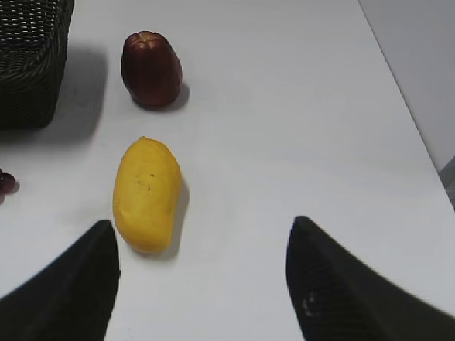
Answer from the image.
The axial distance from the jaws to the mango seen at (146, 193) is 211 mm.
Measured along the approach axis, the fingertips are short of the dark red fruit seen at (151, 68) by 362 mm.
The TCP must translate sideways to align with the dark red fruit seen at (151, 68), by 57 mm to the left.
